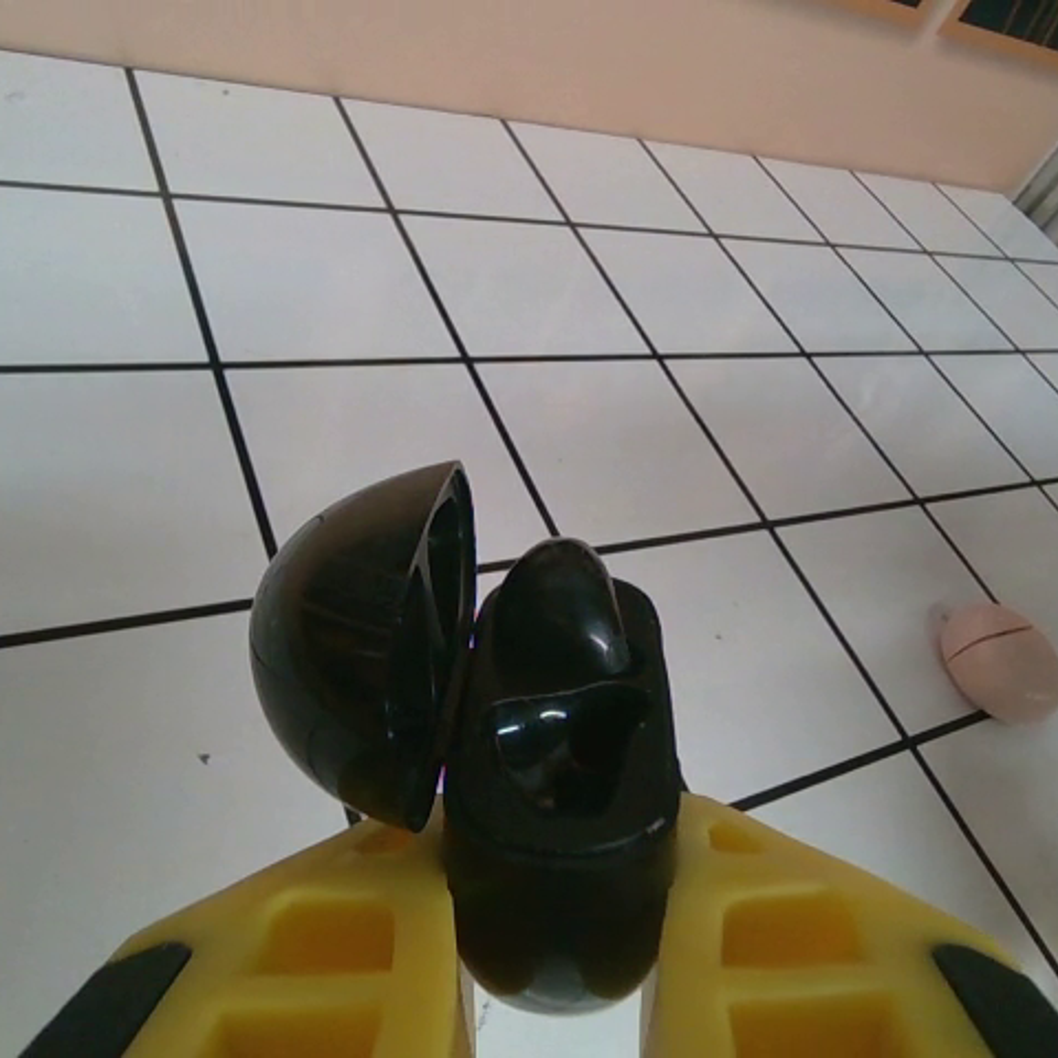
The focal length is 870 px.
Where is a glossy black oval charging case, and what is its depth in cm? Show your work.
Position in the image: (543, 706)
Edges: (328, 509), (662, 908)
Span in the image = √((662 - 328)² + (908 - 509)²) = 520 px
Actual span ≈ 4.6 cm
Depth = focal length × actual span / span in the image = 870 × 4.6 / 520 = 7.7 cm
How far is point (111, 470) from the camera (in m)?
0.266
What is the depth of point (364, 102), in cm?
45.7
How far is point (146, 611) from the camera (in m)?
0.242
